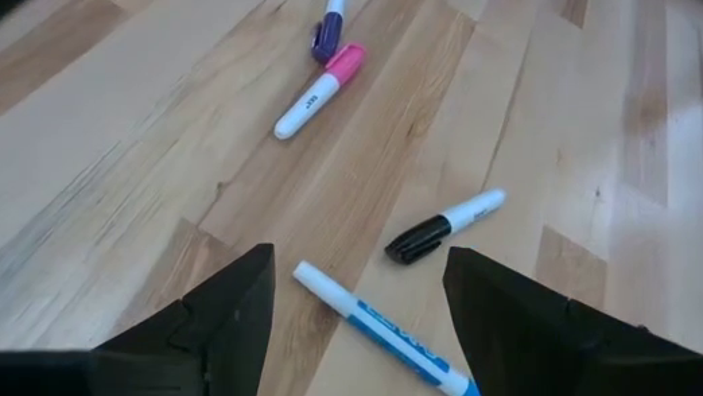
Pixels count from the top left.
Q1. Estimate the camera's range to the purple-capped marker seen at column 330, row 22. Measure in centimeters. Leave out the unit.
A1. 26.7

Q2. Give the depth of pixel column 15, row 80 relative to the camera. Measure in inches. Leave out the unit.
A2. 7.5

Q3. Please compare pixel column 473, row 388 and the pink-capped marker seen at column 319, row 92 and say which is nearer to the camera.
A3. pixel column 473, row 388

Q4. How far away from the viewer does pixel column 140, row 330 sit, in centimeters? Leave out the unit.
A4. 6.2

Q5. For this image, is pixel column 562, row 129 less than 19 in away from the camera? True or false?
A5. true

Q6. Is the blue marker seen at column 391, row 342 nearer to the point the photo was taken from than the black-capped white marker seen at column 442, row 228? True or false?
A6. true

